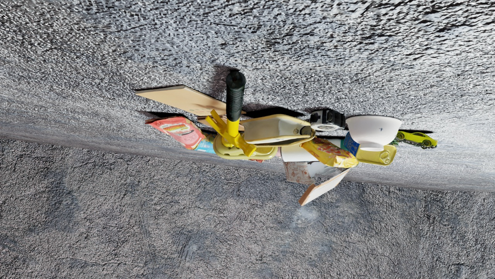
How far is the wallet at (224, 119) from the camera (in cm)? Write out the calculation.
Edge pixels: (197, 120), (243, 126)
Real size ≈ 12.7 cm
Size in pixels = √((243 - 197)² + (126 - 120)²) = 46 px
Focal length ≈ 350 px
Distance from the camera = focal length · real size / size in pixels = 350 · 12.7 / 46 = 96.6 cm
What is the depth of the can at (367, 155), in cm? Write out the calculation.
Edge pixels: (341, 143), (393, 158)
Real size ≈ 13.6 cm
Size in pixels = √((393 - 341)² + (158 - 143)²) = 54 px
Distance from the camera = focal length · real size / size in pixels = 350 · 13.6 / 54 = 88.1 cm
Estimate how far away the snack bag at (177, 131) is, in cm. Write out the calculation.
Edge pixels: (147, 120), (195, 148)
Real size ≈ 16.5 cm
Size in pixels = √((195 - 147)² + (148 - 120)²) = 56 px
Distance from the camera = focal length · real size / size in pixels = 350 · 16.5 / 56 = 103.1 cm
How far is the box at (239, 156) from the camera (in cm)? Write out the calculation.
Edge pixels: (215, 136), (262, 162)
Real size ≈ 17.3 cm
Size in pixels = √((262 - 215)² + (162 - 136)²) = 54 px
Distance from the camera = focal length · real size / size in pixels = 350 · 17.3 / 54 = 112.1 cm
